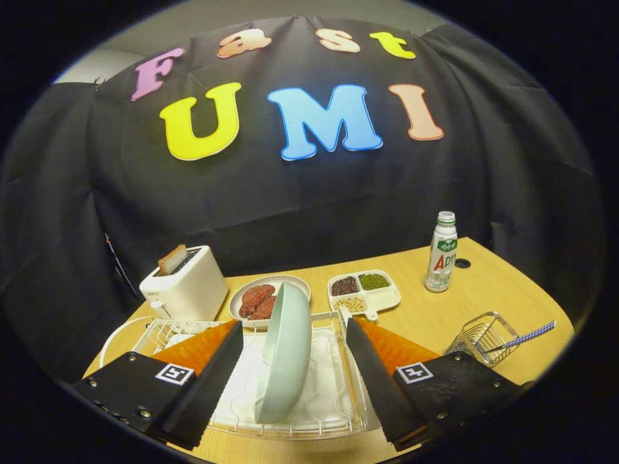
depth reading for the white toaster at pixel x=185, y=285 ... 0.347 metres
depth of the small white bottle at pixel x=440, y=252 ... 0.381 metres
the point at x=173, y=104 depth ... 0.509 metres
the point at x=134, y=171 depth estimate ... 0.558 metres
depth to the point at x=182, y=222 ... 0.642 metres
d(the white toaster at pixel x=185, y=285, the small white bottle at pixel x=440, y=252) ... 0.522 metres
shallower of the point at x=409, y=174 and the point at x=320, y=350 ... the point at x=320, y=350
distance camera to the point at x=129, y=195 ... 0.581 metres
